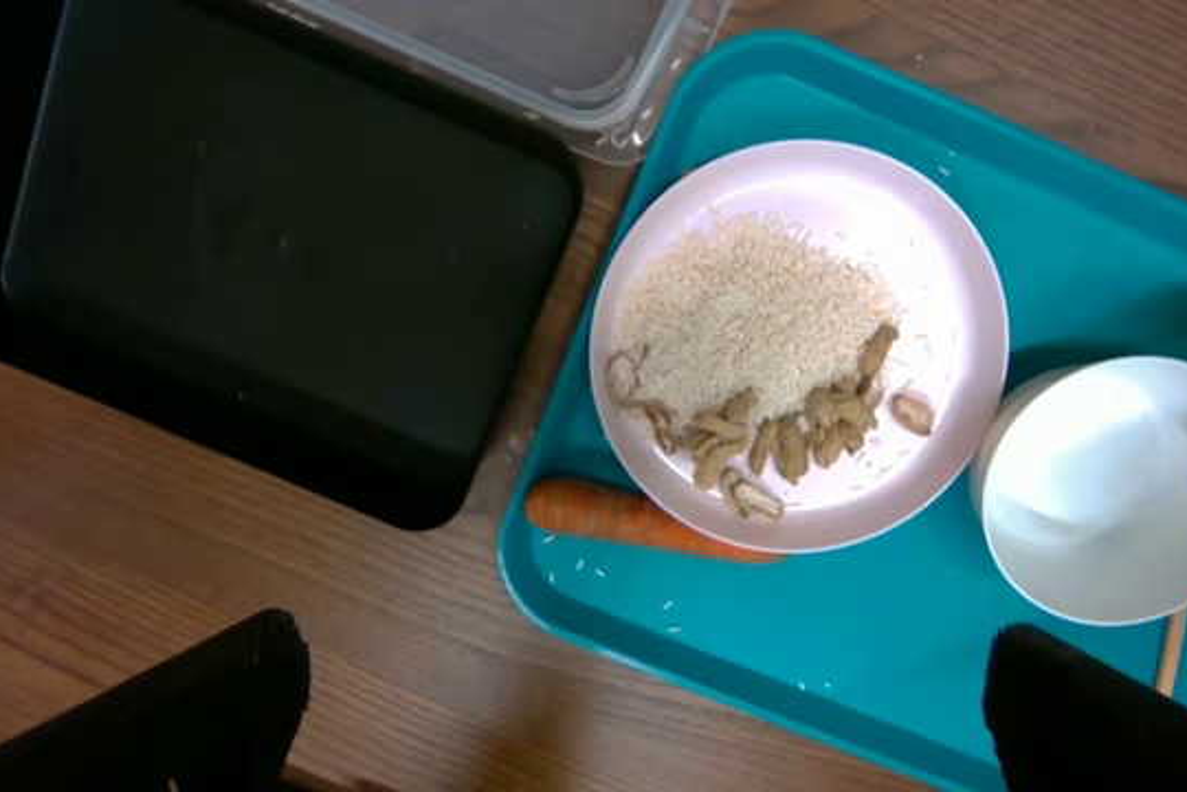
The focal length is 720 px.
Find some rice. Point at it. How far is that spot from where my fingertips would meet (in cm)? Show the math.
Where the fingertips would meet: pixel (642, 652), depth ≈ 9.5 cm
Rice: pixel (757, 311), depth ≈ 32.7 cm
Forward = object depth - fingertip depth = 32.7 - 9.5 = 23.2 cm
Right of the fingertips ≈ 5.0 cm
Down from the fingertips ≈ -7.4 cm
Straight-line distance = sqrt(forward^2 + right^2 + down^2) = sqrt(23.2^2 + 5.0^2 + (-7.4)^2) = 24.9 cm
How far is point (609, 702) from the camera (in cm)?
38.4
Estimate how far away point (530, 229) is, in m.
0.33
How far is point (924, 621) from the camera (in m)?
0.36
